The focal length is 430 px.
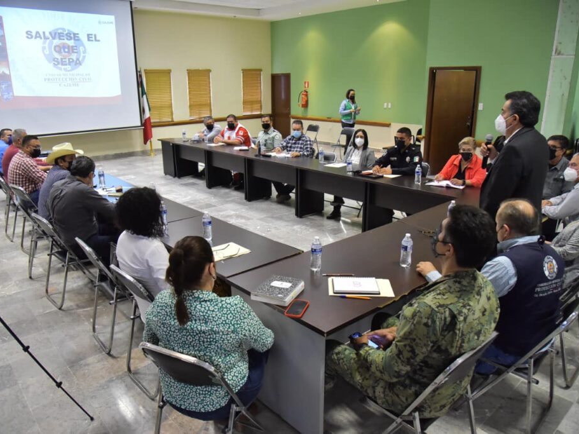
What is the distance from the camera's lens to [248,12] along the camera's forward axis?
1098cm

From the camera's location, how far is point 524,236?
7.05 feet

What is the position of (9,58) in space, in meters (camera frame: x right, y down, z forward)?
(-5.16, -2.91, 7.78)

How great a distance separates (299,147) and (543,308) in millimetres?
4869

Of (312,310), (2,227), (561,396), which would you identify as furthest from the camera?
(2,227)

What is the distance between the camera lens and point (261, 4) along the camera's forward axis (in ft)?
33.5

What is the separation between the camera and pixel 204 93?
1132 centimetres

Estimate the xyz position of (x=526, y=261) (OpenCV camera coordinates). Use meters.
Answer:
(1.08, 0.20, 1.97)

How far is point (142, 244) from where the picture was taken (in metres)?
2.37

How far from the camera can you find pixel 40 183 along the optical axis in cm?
461

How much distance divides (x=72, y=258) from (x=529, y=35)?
696 cm

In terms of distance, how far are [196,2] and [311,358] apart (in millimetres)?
9851

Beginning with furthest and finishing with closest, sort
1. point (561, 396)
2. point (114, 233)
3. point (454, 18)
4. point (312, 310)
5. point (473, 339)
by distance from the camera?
point (454, 18) → point (114, 233) → point (561, 396) → point (312, 310) → point (473, 339)

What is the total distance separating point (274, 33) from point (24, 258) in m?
9.94

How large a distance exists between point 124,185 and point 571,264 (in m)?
4.05

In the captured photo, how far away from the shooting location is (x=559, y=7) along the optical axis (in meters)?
6.16

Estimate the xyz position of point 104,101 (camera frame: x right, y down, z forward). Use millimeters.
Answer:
(-4011, -2507, 9210)

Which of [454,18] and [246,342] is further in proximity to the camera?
[454,18]

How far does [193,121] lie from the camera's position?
1122 centimetres

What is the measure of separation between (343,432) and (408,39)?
8.79m

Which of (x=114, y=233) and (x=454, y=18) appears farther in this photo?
(x=454, y=18)

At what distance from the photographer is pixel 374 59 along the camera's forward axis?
9.89 metres
